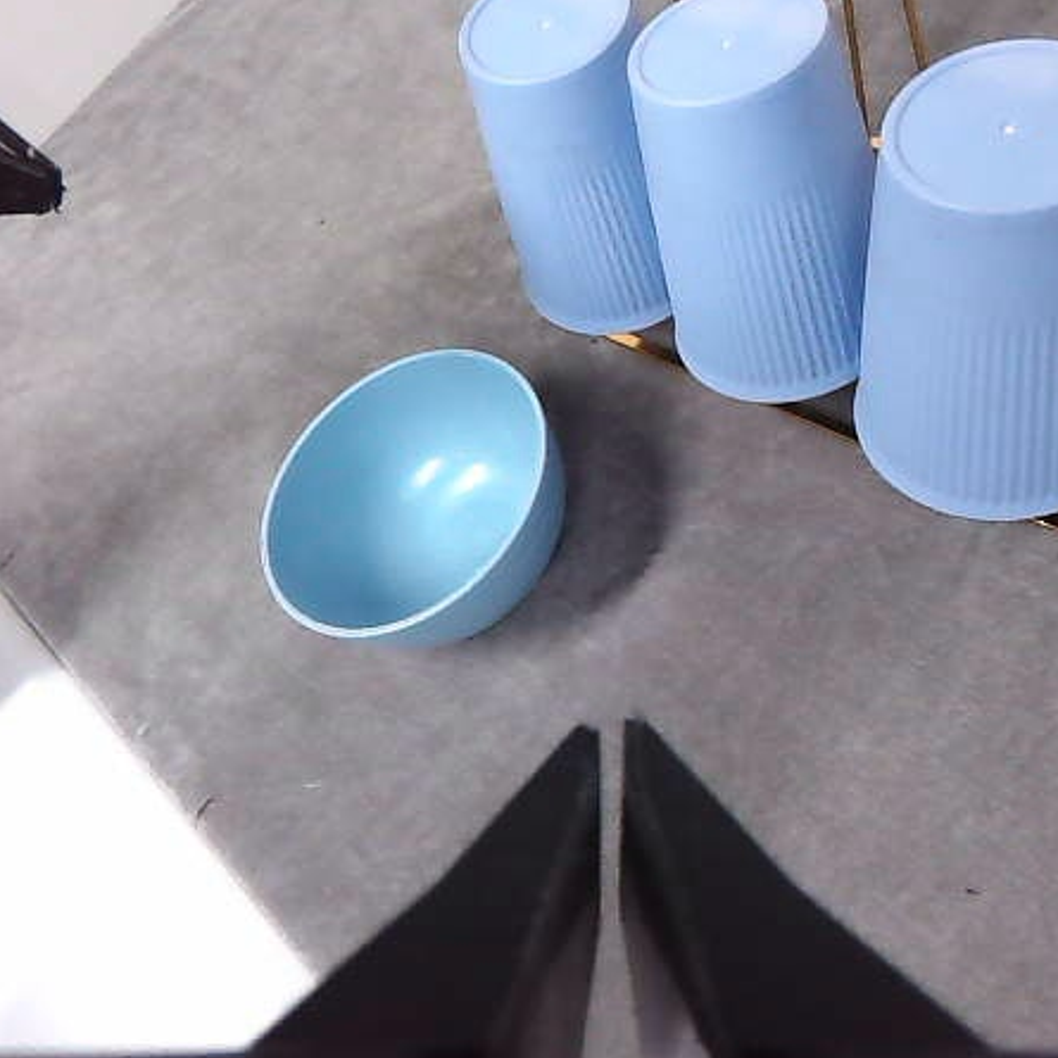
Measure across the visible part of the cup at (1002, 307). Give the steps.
Physical span ≈ 12.4 cm
Edge pixels: (998, 519), (1008, 41)
Span in pixels = √((1008 - 998)² + (519 - 41)²) = 478 px
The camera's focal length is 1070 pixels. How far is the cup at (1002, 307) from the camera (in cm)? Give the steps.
Depth = focal length × physical span / span in pixels = 1070 × 12.4 / 478 = 27.8 cm
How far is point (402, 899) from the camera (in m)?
0.37
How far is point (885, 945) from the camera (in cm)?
30.2
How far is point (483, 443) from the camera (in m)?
0.43
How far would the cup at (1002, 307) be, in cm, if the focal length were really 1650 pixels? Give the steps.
Depth = focal length × physical span / span in pixels = 1650 × 12.4 / 478 = 42.8 cm
